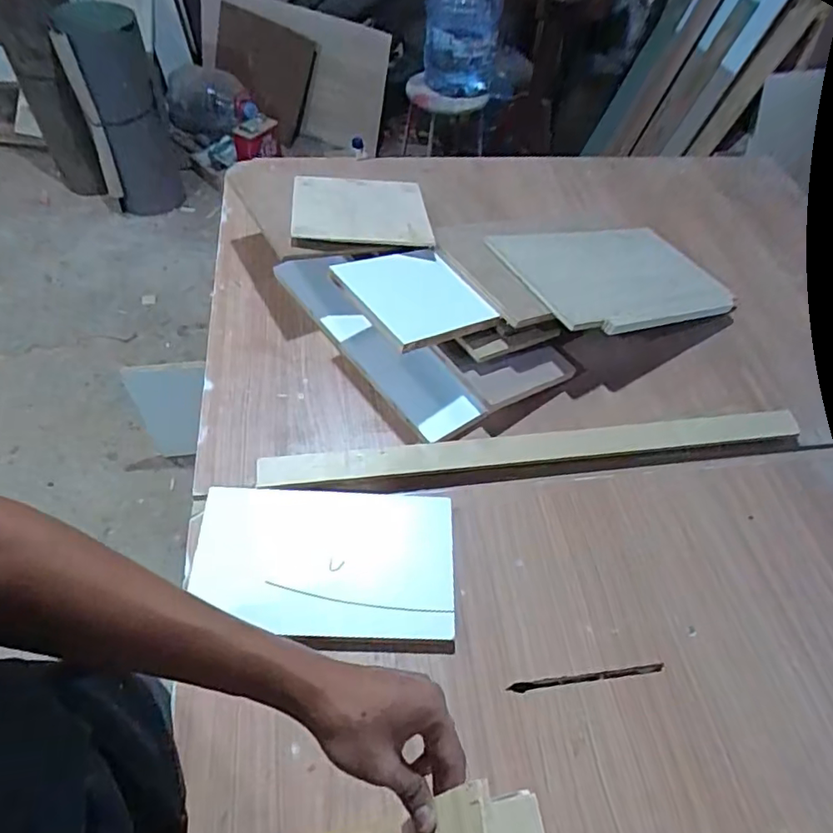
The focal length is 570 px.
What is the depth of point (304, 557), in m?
0.648
